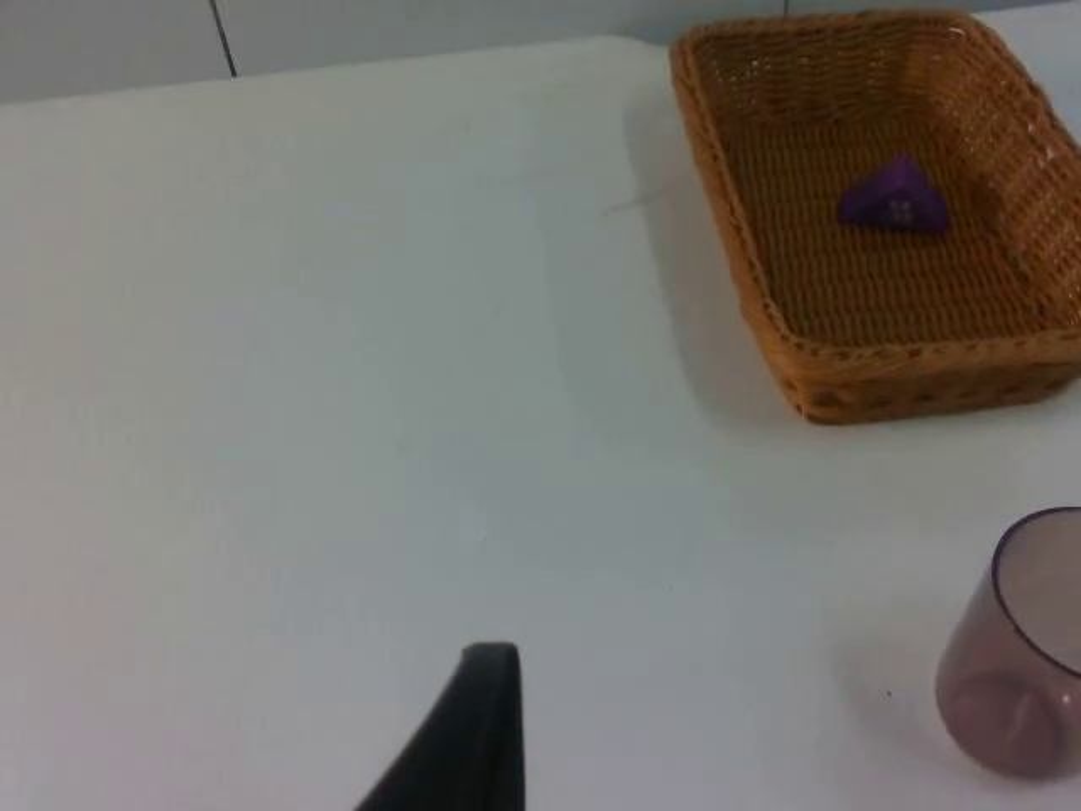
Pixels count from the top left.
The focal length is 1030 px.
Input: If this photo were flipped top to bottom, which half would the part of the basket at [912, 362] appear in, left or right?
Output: right
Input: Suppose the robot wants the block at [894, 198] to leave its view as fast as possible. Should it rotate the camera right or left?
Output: left
